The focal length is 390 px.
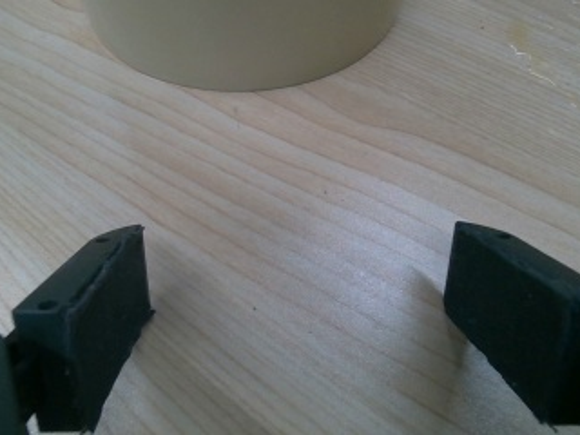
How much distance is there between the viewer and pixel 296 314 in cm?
10.0

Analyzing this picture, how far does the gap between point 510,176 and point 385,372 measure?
7.4 cm

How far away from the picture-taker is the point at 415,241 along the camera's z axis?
0.113 metres

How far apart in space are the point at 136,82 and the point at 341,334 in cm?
11.0

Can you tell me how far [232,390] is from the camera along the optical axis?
0.091m

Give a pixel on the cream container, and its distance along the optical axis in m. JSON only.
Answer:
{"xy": [243, 42], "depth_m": 0.122}

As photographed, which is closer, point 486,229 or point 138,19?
point 486,229

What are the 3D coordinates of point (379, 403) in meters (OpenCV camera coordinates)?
(0.021, 0.043, 0.092)

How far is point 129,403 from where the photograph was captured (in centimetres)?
8.8

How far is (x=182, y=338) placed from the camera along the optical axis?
9.6 cm

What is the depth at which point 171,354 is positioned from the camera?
0.307 feet

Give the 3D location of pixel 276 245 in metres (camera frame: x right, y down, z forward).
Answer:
(-0.004, 0.008, 0.109)

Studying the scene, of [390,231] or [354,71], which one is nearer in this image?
[390,231]

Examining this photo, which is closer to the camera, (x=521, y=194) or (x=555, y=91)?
(x=521, y=194)

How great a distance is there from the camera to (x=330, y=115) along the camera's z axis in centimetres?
13.4

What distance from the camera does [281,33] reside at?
4.80 inches

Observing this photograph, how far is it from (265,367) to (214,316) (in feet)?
0.058

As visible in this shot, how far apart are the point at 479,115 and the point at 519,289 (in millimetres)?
86
